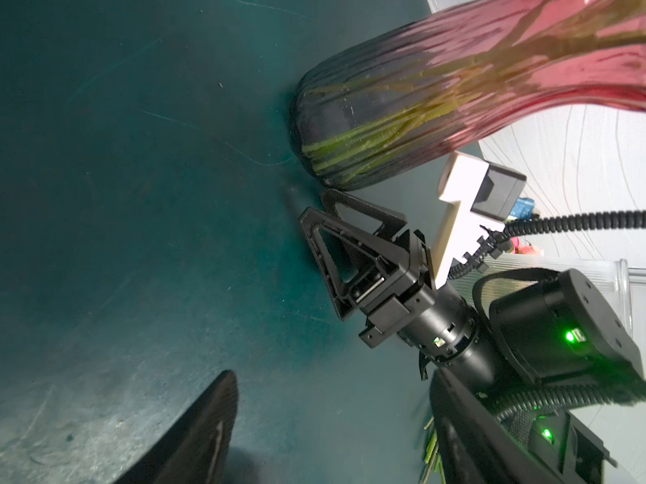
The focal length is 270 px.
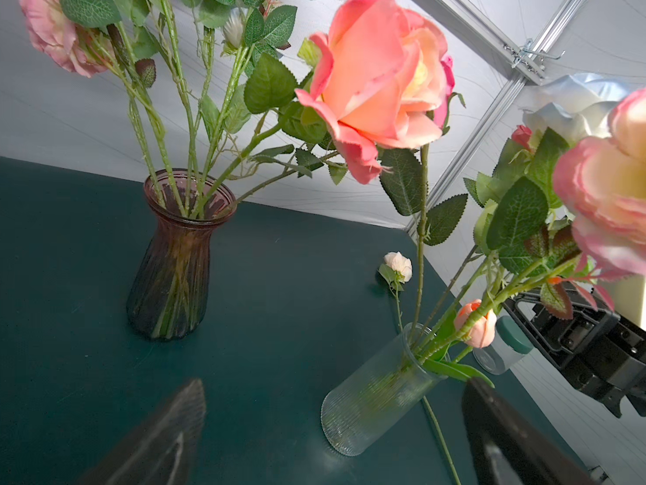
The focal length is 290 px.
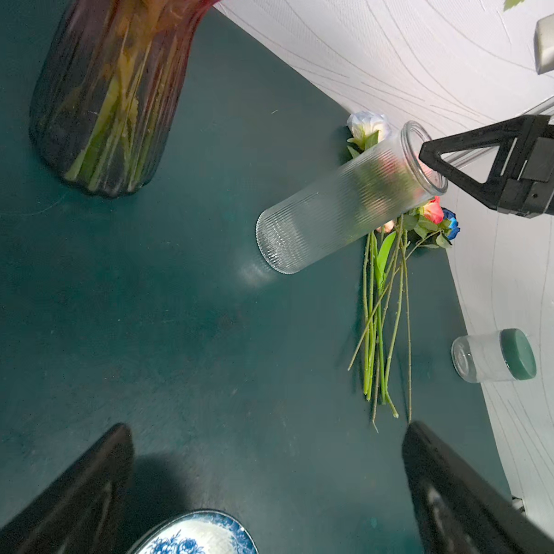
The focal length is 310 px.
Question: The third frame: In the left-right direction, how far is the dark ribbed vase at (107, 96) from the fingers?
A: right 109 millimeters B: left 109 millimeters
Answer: B

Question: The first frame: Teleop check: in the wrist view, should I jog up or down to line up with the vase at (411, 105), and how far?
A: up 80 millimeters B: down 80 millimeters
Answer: A

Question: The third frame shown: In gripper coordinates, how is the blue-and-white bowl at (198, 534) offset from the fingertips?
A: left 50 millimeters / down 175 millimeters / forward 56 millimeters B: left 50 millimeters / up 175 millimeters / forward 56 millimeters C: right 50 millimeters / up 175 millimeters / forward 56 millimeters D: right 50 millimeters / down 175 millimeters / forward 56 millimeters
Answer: A

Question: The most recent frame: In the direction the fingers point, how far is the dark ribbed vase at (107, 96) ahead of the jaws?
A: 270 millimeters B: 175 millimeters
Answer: B

